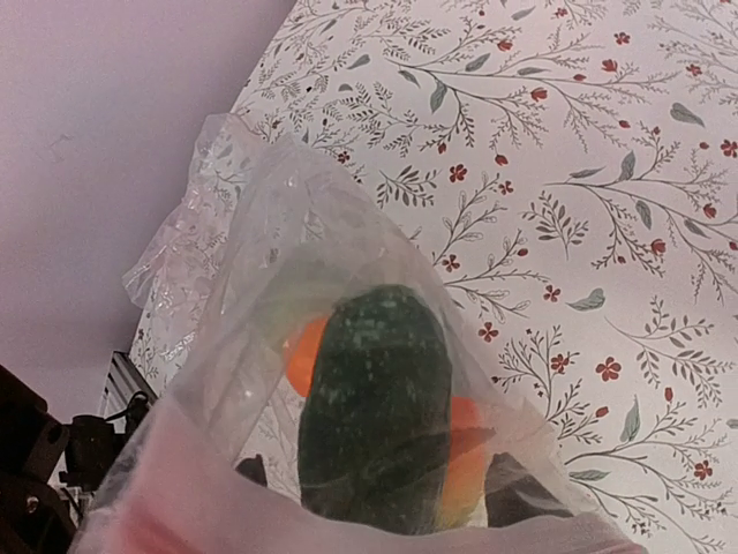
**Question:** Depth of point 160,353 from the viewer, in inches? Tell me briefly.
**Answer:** From the lens, point 160,353 is about 19.0 in away.

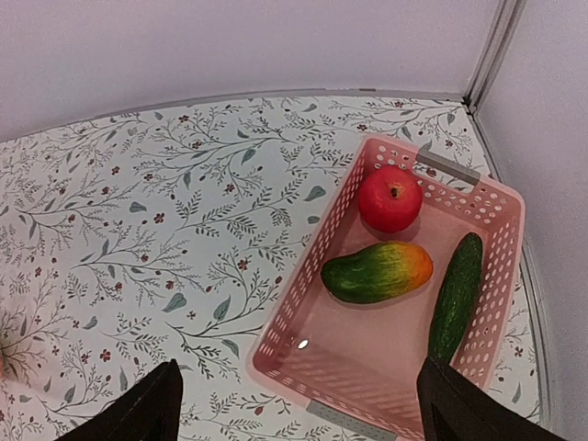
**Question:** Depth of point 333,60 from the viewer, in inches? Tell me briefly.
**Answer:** From the lens, point 333,60 is about 18.9 in away.

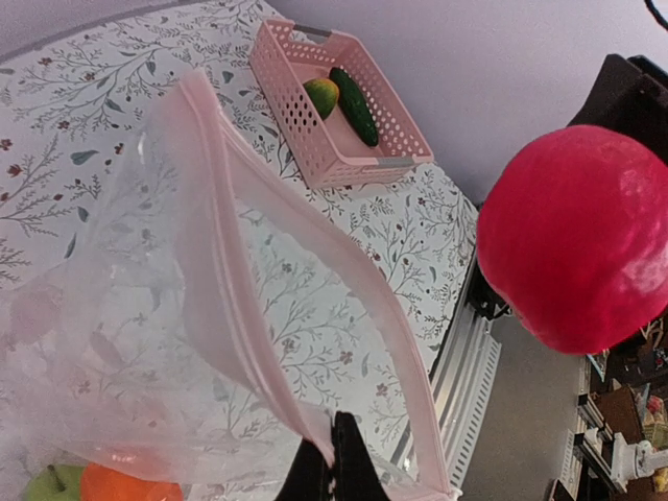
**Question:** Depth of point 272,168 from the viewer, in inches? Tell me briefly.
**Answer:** From the lens, point 272,168 is about 17.8 in away.

